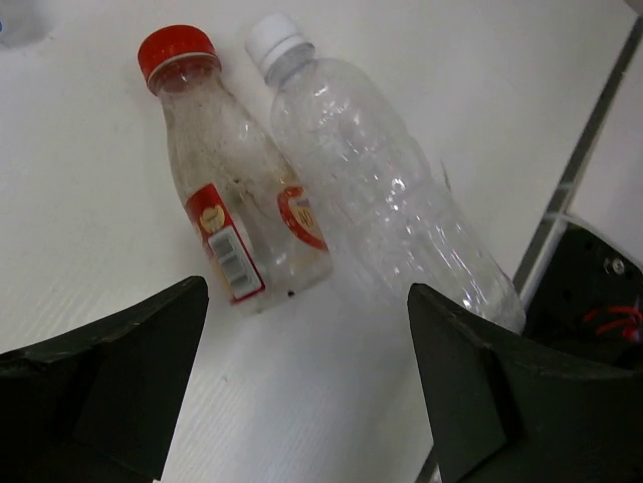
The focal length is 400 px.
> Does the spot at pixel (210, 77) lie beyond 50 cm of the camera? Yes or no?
no
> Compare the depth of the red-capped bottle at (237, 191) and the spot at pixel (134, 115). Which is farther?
the spot at pixel (134, 115)
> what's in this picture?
Two clear plastic bottles, one with a red cap and one with a white cap, lie side by side on a white surface between dark gripper fingers.
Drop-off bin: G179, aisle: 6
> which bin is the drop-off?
G179
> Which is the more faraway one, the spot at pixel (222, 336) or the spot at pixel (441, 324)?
the spot at pixel (222, 336)
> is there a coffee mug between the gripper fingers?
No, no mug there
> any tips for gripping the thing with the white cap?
Grip gently, thin plastic dents easily
